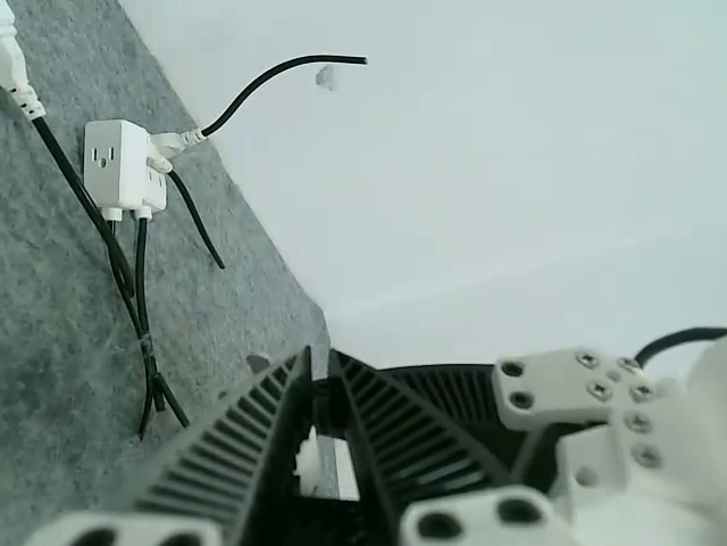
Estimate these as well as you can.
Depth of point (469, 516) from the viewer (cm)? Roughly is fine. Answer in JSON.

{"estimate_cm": 7}

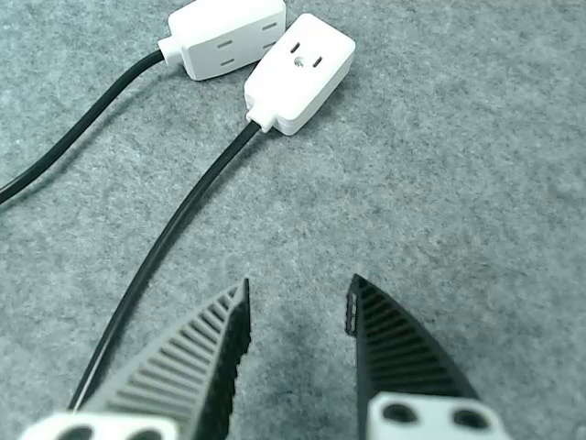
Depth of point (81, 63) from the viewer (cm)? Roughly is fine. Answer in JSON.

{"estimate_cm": 20}

